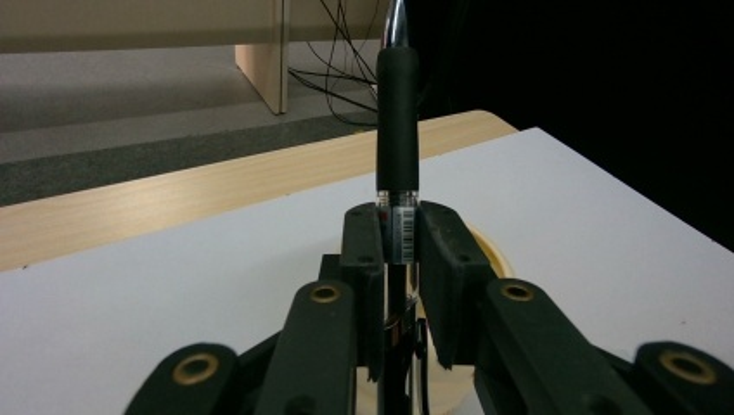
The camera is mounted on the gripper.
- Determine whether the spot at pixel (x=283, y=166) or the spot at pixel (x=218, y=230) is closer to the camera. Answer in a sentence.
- The spot at pixel (x=218, y=230) is closest.
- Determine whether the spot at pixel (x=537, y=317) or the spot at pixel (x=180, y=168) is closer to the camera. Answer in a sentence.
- The spot at pixel (x=537, y=317) is closest.
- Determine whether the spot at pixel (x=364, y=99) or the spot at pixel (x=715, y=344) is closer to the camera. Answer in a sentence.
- The spot at pixel (x=715, y=344) is closest.
